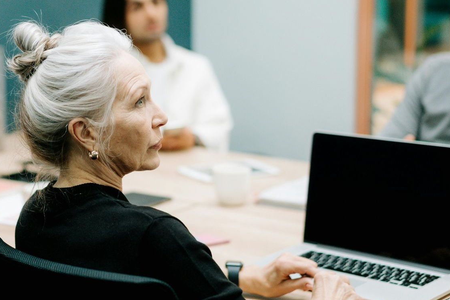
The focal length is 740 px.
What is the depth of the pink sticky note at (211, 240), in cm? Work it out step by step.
Edge pixels: (193, 235), (229, 240)
Actual size ~ 9.0 cm
Apparent size = sqrt((229 - 193)**2 + (240 - 235)**2) = 36 px
Distance = focal length * actual size / apparent size = 740 * 9.0 / 36 = 185.0 cm
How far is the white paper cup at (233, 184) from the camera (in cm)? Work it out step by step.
Edge pixels: (231, 162), (231, 206)
Actual size ~ 12.7 cm
Apparent size = 206 - 162 = 44 px
Distance = focal length * actual size / apparent size = 740 * 12.7 / 44 = 213.6 cm
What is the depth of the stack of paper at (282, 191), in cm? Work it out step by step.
Edge pixels: (258, 196), (307, 196)
Actual size ~ 14.3 cm
Apparent size = 307 - 258 = 49 px
Distance = focal length * actual size / apparent size = 740 * 14.3 / 49 = 216.0 cm
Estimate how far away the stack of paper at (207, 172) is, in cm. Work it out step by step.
Edge pixels: (184, 175), (272, 166)
Actual size ~ 30.1 cm
Apparent size = sqrt((272 - 184)**2 + (175 - 166)**2) = 88 px
Distance = focal length * actual size / apparent size = 740 * 30.1 / 88 = 253.1 cm
